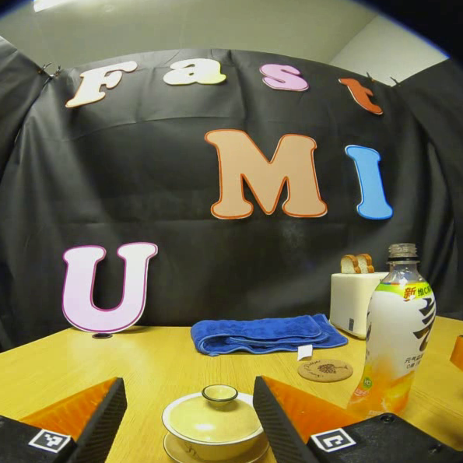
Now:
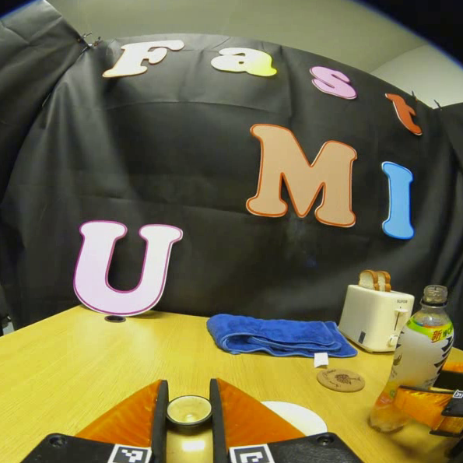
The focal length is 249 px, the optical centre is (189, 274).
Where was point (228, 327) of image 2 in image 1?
[207, 331]
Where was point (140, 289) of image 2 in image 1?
[123, 306]
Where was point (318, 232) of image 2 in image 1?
[290, 226]
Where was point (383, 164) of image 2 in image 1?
[346, 149]
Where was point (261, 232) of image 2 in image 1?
[231, 235]
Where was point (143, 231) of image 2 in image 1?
[121, 251]
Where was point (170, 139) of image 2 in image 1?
[132, 160]
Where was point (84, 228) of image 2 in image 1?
[67, 255]
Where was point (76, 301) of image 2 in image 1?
[66, 324]
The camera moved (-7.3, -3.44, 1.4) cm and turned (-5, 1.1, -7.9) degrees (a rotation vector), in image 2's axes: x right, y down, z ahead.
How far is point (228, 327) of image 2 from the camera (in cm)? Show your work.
Same point in image 1: (207, 331)
Lens distortion: too large to triangulate
Depth by eye ≈ 53.1 cm
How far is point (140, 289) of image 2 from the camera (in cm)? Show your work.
Same point in image 1: (123, 306)
Lens distortion: too large to triangulate
Depth by eye ≈ 69.6 cm
